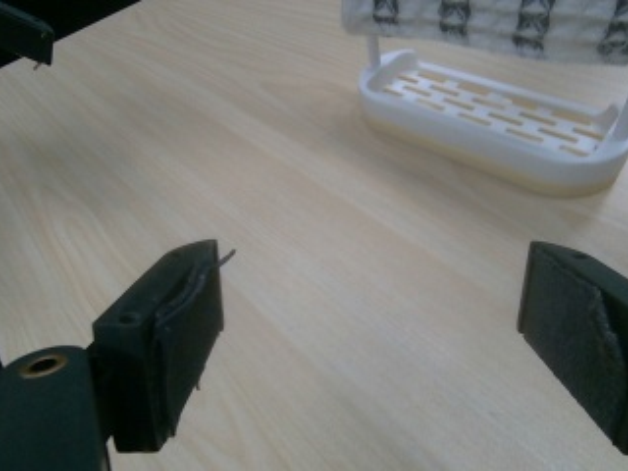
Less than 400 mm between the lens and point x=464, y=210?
Yes.
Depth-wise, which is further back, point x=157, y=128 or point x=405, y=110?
Point x=157, y=128.
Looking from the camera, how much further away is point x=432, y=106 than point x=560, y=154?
62 mm.
